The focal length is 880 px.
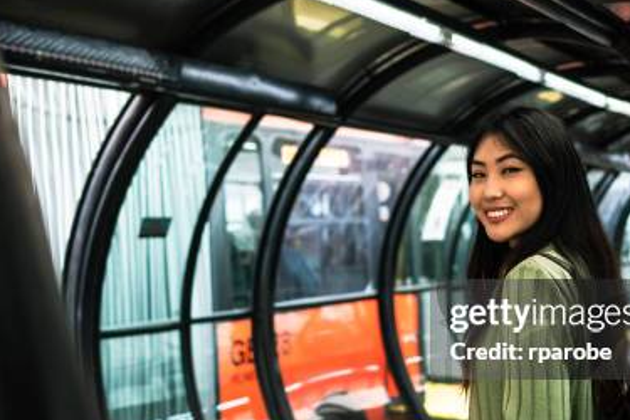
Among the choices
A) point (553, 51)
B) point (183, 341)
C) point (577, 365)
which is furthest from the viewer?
point (553, 51)

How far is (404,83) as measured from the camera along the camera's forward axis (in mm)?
6069

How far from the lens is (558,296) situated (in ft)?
5.78

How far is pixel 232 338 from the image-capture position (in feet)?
19.7

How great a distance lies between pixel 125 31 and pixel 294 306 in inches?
126

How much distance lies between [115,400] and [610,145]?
708 cm

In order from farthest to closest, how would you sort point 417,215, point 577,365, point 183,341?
point 417,215 > point 183,341 > point 577,365

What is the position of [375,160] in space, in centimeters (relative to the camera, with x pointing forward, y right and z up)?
(815, 57, 46)

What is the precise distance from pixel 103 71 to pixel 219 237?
2558 millimetres

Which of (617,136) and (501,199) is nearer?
(501,199)

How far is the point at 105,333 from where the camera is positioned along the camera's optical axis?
4789 mm

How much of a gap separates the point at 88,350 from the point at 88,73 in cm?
153

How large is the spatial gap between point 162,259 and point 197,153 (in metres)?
0.74

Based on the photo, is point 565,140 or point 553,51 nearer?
point 565,140

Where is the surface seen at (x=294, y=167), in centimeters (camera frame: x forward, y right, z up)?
(607, -14, 30)

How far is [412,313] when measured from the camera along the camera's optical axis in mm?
8519

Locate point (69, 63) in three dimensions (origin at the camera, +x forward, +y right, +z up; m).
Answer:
(3.60, -1.00, 0.60)

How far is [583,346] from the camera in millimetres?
1807

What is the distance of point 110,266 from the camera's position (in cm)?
488

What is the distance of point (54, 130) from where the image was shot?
444 centimetres

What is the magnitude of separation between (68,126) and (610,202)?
10.8 meters

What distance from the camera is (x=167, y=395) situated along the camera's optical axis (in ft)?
17.2

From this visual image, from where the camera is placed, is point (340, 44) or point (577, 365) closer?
point (577, 365)
